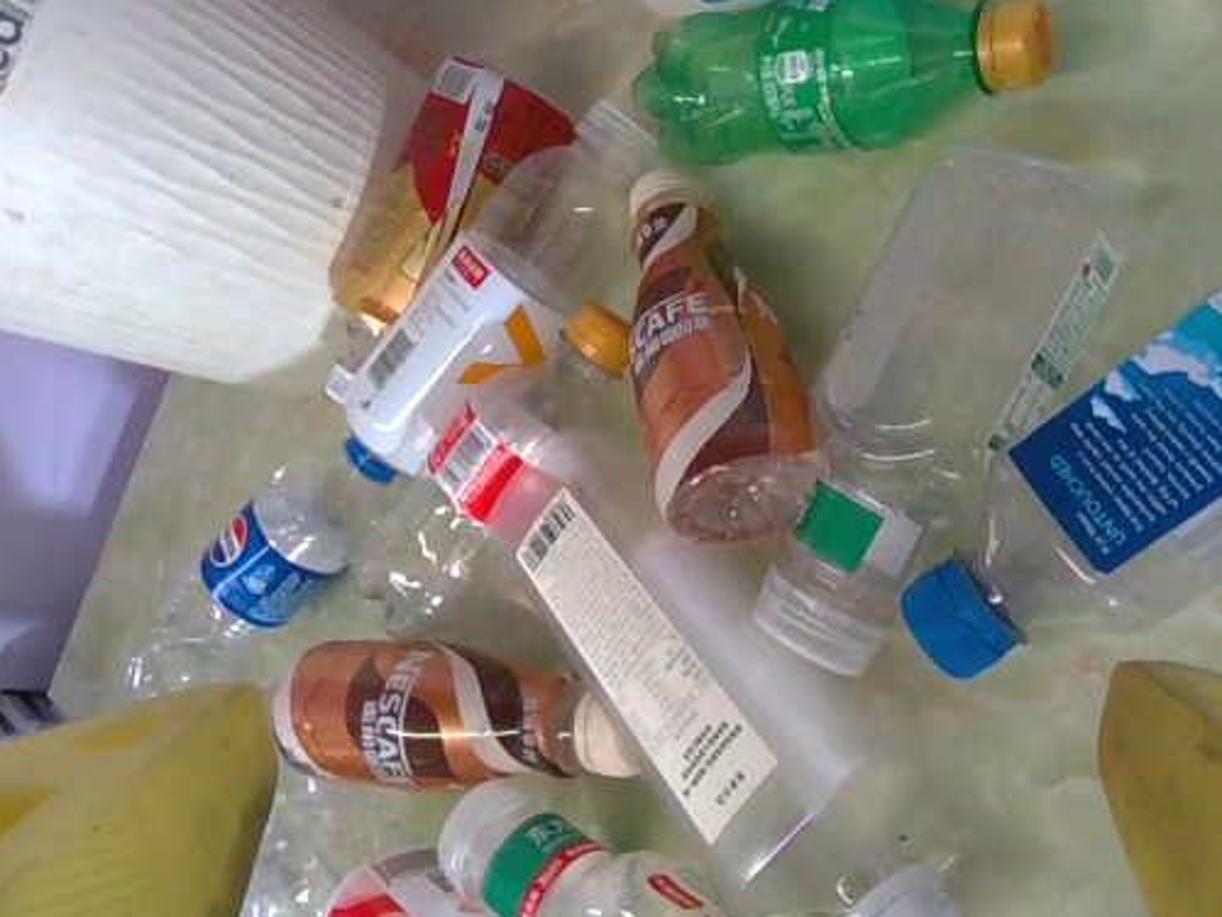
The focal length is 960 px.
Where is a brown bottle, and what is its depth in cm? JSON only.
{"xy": [384, 712], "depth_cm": 36.6}
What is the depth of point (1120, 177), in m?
0.312
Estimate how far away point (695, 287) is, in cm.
34.5
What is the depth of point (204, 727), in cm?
8.2
